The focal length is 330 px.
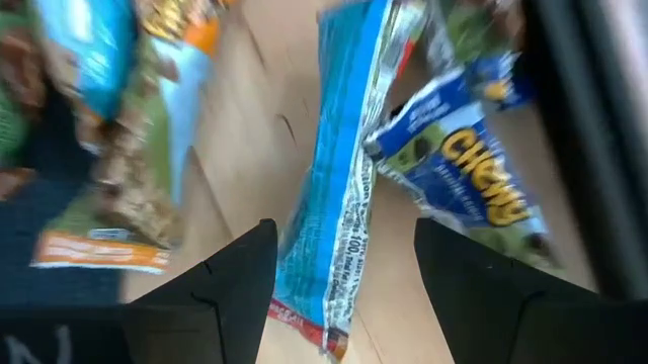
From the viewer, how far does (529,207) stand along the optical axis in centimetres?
10.0

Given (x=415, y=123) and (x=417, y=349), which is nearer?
(x=415, y=123)

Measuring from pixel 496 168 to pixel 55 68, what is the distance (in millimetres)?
141

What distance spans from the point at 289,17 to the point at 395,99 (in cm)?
5.0

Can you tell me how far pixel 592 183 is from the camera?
0.367ft

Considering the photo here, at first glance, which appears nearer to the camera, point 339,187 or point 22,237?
point 339,187

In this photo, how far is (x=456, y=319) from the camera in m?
0.082

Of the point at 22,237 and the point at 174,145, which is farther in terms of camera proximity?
the point at 22,237

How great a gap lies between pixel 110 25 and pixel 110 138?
0.119 feet

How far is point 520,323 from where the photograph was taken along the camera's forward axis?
6.0 cm

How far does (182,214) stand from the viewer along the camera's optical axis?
0.132 meters

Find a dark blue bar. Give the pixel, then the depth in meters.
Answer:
(458, 160), 0.101 meters

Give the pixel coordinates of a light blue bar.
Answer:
(342, 173)

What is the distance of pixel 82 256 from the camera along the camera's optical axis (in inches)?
4.56

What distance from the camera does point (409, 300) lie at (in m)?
0.130

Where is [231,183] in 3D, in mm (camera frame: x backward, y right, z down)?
(-131, -36, 1)

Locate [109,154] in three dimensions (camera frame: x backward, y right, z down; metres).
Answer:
(-0.107, -0.069, -0.008)

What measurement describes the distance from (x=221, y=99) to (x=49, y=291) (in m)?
0.107

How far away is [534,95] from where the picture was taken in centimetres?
11.3
